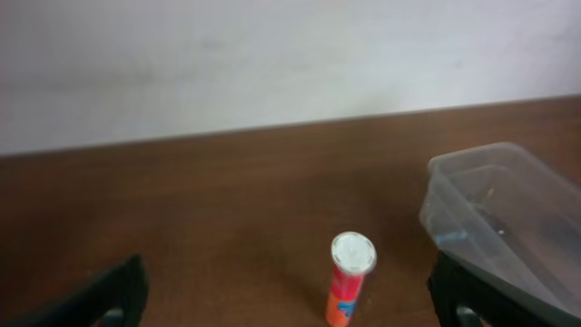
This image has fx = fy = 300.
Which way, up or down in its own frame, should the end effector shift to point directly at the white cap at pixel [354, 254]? Down
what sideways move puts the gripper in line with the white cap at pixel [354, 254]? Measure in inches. Right: 2.0 in
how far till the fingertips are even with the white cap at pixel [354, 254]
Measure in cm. 10.5 cm
